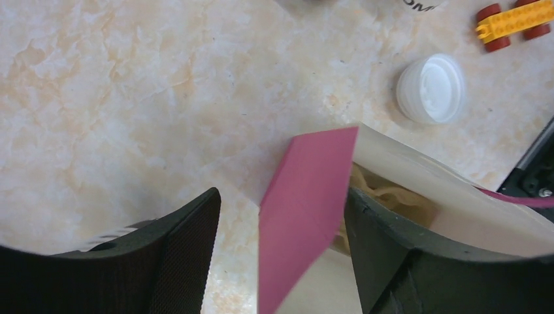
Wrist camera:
| the spot at pixel (123, 155) observed depth (millimetres) | 376 |
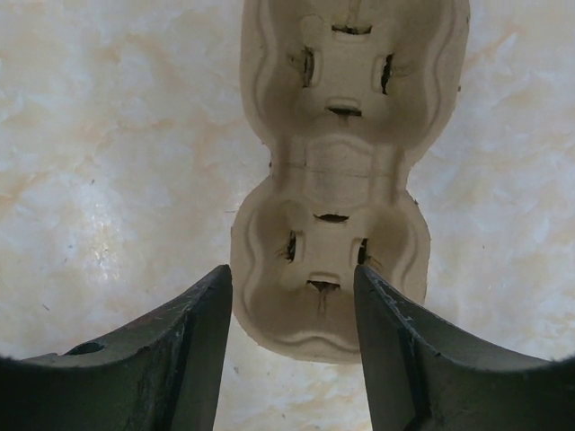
| the spot at pixel (174, 87) observed depth (millimetres) | 271 |
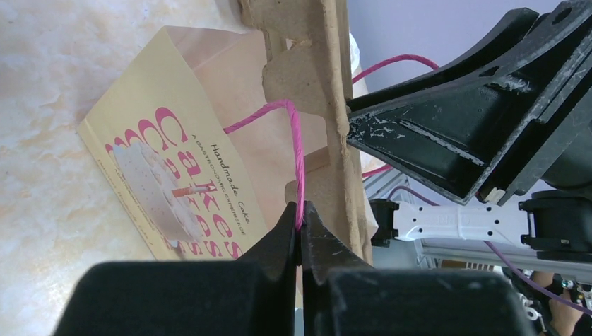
| the spot at pixel (30, 129) observed depth (millimetres) | 338 |
